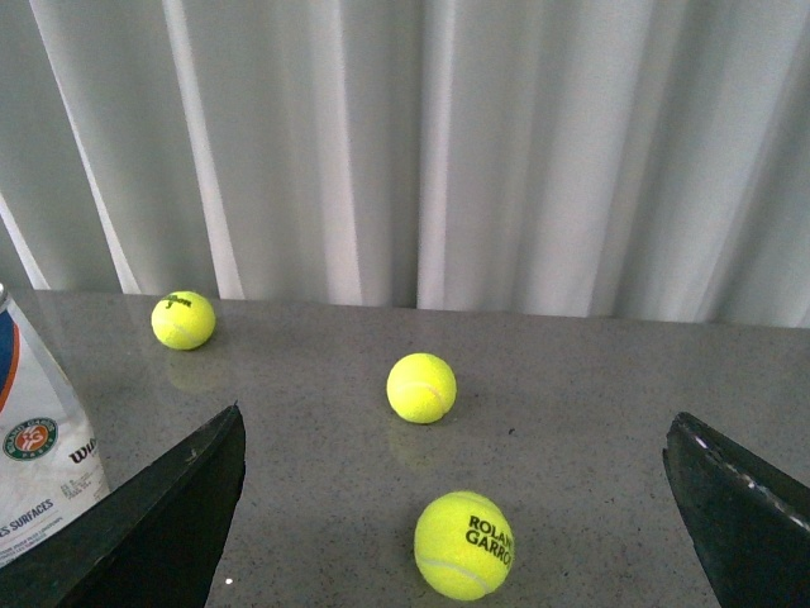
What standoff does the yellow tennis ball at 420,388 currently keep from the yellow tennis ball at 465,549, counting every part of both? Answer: 12.1 centimeters
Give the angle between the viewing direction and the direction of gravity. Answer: 61 deg
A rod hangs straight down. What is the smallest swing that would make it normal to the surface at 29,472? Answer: 80 deg
